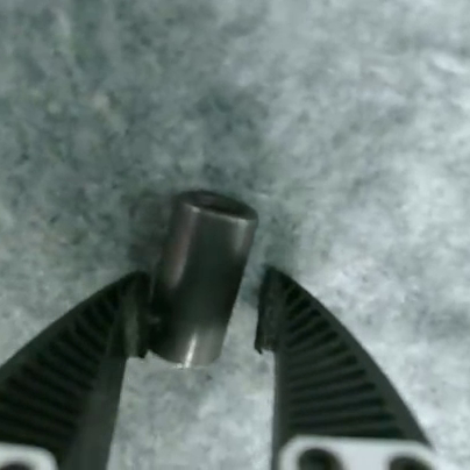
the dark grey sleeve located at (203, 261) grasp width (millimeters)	17
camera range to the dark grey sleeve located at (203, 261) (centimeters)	10.3
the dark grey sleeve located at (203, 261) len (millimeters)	36
